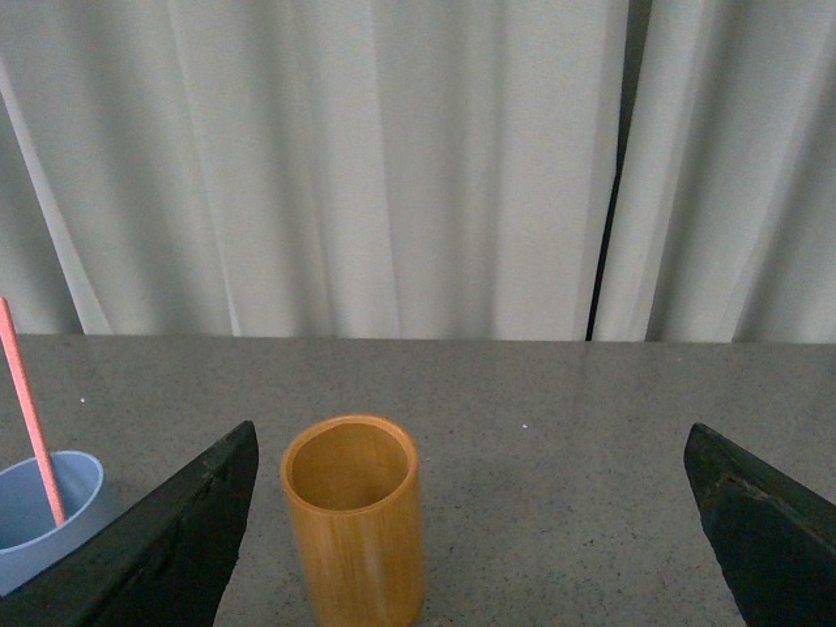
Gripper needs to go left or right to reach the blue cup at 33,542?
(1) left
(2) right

1

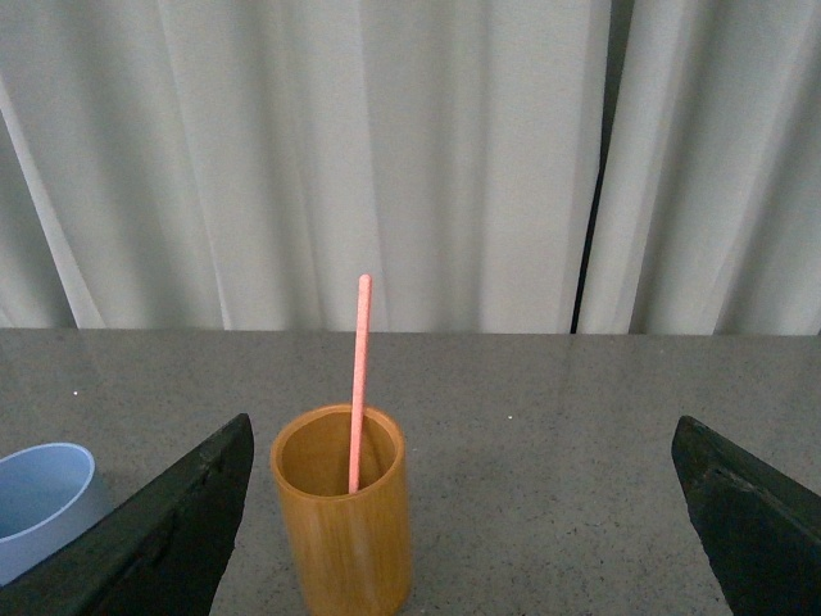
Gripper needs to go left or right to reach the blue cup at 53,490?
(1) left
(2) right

1

